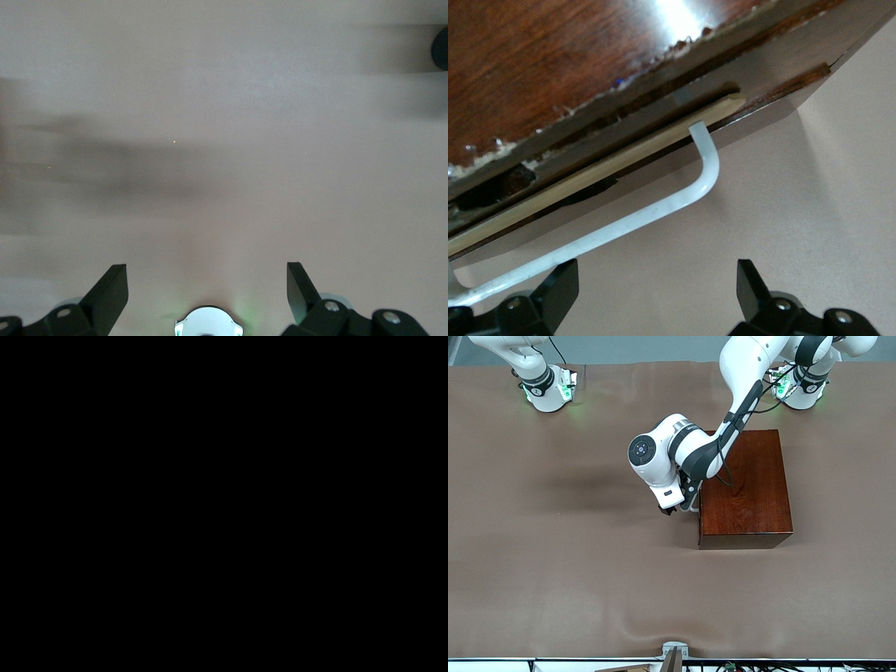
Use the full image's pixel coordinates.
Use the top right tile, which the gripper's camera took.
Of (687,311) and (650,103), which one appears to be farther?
(687,311)

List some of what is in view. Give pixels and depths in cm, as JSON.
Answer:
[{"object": "white U-shaped handle", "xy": [658, 210], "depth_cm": 12.0}]

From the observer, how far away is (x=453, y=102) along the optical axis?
0.248 feet

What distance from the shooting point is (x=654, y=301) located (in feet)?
0.90

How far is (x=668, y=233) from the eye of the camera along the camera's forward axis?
0.899ft

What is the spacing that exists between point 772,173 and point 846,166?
0.214 ft

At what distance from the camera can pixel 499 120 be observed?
73mm

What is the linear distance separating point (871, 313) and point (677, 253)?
180 mm

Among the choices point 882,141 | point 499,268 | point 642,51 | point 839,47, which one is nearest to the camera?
point 642,51

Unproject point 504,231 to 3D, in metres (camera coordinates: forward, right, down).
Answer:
(0.177, -0.112, 0.040)

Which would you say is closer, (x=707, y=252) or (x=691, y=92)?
(x=691, y=92)

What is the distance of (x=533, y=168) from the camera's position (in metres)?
0.09

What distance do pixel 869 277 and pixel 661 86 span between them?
0.886 ft

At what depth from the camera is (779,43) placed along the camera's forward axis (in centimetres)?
8.3

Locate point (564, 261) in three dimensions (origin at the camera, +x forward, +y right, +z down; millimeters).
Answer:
(132, -53, 44)

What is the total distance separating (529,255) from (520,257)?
0.039 ft

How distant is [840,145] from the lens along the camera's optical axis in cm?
25.0

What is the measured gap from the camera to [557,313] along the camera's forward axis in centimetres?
12.8
